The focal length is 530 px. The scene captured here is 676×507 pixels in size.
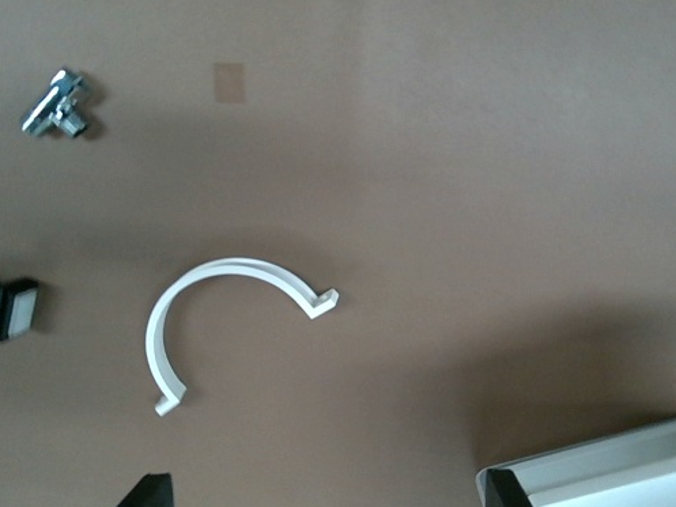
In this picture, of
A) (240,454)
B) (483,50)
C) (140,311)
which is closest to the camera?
(483,50)

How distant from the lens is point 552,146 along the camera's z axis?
423 mm

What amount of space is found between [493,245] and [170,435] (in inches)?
13.94

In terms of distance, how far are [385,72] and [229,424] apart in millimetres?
349

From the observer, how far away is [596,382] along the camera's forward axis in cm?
48.4

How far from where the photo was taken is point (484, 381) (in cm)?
48.6

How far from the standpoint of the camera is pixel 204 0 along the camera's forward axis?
0.402 meters

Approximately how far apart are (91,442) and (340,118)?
390mm

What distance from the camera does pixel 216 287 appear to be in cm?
46.6

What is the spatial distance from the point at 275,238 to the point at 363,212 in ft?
0.256

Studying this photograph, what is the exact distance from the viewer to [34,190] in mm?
446

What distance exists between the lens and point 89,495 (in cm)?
53.3

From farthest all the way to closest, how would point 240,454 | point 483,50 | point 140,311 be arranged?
point 240,454, point 140,311, point 483,50

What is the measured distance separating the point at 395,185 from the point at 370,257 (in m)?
0.065

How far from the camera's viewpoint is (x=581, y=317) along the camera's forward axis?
1.526 feet

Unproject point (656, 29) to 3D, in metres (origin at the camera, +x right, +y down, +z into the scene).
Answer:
(0.244, -0.172, 0.397)

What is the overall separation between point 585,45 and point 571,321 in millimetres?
232

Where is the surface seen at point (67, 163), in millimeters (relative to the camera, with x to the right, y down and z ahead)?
(-218, -72, 439)

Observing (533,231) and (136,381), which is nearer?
(533,231)

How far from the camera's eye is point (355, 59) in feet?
1.345

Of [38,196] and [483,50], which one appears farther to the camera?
[38,196]

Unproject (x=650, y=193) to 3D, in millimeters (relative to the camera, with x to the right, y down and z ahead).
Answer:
(264, -51, 432)

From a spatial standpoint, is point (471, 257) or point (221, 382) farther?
point (221, 382)
